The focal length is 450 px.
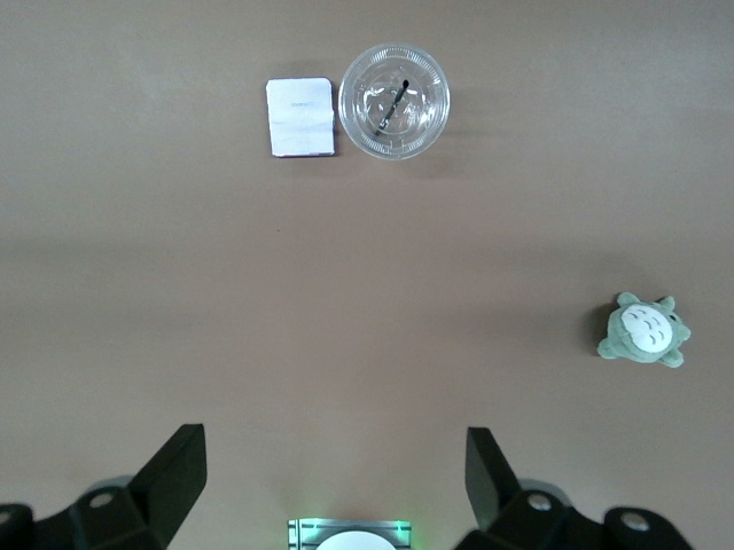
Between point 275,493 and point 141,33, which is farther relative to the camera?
point 275,493

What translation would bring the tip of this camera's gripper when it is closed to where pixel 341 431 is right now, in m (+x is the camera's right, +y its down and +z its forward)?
(-0.031, 0.168, 0.488)

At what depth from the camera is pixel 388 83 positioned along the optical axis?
0.388 meters

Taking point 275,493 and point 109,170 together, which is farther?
point 275,493

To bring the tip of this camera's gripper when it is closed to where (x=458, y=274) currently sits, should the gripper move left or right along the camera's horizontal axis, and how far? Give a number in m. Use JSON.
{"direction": "right", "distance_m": 0.127}

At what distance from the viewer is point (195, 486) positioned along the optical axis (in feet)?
0.463

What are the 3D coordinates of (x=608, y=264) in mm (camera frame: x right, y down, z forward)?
(314, -17, 580)

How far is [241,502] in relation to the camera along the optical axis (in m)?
0.687

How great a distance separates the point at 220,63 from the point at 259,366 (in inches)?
15.37

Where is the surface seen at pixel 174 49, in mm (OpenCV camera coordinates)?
(-226, -263, 510)

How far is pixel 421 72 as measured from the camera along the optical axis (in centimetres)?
38.3

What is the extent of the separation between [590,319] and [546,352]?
0.073 m

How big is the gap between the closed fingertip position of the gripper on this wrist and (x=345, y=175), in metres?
0.429

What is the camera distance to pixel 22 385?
631 mm

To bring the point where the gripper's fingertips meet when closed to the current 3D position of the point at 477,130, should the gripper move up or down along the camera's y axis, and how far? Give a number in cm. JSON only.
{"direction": "up", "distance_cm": 23.7}

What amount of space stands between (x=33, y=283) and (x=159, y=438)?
0.278 m

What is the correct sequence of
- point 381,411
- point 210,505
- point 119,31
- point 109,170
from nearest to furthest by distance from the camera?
point 119,31
point 109,170
point 381,411
point 210,505

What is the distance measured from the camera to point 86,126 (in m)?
0.533

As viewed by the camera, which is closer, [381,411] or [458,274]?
[458,274]

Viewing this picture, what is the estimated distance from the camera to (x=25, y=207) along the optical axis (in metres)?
0.560

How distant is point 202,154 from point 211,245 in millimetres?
115

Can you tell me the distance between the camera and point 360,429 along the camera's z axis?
0.650m

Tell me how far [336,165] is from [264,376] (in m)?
0.309

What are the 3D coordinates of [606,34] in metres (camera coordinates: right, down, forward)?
(0.271, -0.278, 0.505)

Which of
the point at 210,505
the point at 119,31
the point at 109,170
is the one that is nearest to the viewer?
the point at 119,31

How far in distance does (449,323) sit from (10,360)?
61.7 centimetres

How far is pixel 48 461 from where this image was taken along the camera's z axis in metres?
0.666
